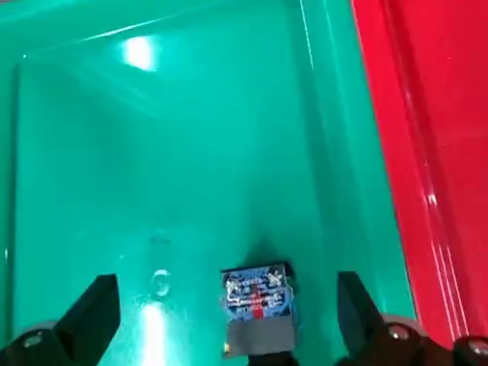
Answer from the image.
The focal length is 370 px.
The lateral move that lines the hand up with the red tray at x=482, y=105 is 13 centimeters to the right.
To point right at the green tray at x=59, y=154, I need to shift 12 centimeters to the left and 4 centimeters up.
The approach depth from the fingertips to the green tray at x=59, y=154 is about 10 centimeters.
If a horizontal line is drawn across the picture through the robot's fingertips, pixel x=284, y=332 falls below it.
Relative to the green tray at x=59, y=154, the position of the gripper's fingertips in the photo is lower.
